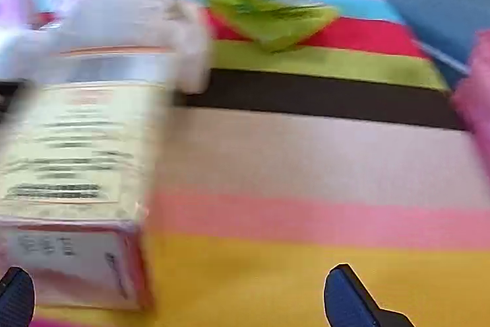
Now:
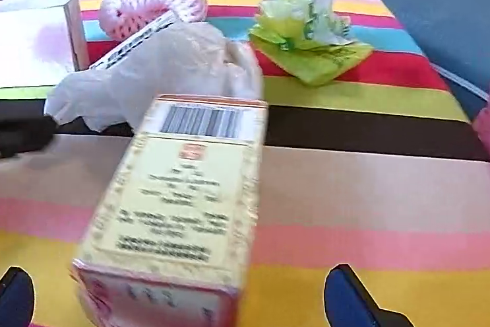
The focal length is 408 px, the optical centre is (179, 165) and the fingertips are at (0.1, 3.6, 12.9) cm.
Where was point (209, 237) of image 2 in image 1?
[104, 175]
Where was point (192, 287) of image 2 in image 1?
[86, 227]
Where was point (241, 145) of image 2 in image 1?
[152, 90]
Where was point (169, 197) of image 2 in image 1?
[69, 141]
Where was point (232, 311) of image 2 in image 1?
[137, 254]
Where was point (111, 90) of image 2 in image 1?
[51, 49]
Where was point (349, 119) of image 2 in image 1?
[309, 83]
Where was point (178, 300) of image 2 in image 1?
[77, 247]
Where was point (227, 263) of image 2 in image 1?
[122, 197]
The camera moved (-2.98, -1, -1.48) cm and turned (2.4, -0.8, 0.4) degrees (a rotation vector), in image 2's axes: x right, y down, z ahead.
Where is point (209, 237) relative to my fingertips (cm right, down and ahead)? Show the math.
Same point in image 1: (104, 175)
Lens distortion: small
Without the rotation = (104, 175) rotated by (-2.4, 0.8, -0.4) degrees = (110, 193)
Disparity in x = 110 - 209 = -99 px
Pixels from centre = 110 - 179 = -69 px
Depth = (focal length × move right - pixels from centre × move ahead) / disparity = (408 × (-2.98) - (-69) × (-1.48)) / (-99) = (-1215.84 - 102.12) / (-99) = -1317.96 / (-99) = 13.3 cm
Right of the camera = (x - centre x) × depth / focal length = (209 - 179) × 13.3 / 408 = 1.0 cm
Down from the camera = (y - centre y) × depth / focal length = (237 - 165) × 13.3 / 408 = 2.3 cm
Offset = (right, down, depth) - fingertips = (1.0, 2.3, 13.3) - (0.1, 3.6, 12.9) = (0.9, -1.3, 0.4) cm
Between the fingers? maybe
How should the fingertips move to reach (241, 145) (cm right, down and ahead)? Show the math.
Same point in image 1: (152, 90)
Lens distortion: small
Without the rotation = (152, 90) rotated by (-2.4, 0.8, -0.4) degrees = (157, 108)
Disparity in x = 157 - 241 = -84 px
Pixels from centre = 157 - 179 = -22 px
Depth = (focal length × move right - pixels from centre × move ahead) / disparity = (408 × (-2.98) - (-22) × (-1.48)) / (-84) = (-1215.84 - 32.56) / (-84) = -1248.4 / (-84) = 14.9 cm
Right of the camera = (x - centre x) × depth / focal length = (241 - 179) × 14.9 / 408 = 2.3 cm
Down from the camera = (y - centre y) × depth / focal length = (145 - 165) × 14.9 / 408 = -0.7 cm
Offset = (right, down, depth) - fingertips = (2.3, -0.7, 14.9) - (0.1, 3.6, 12.9) = (2.2, -4.3, 2.0) cm
Between the fingers? no
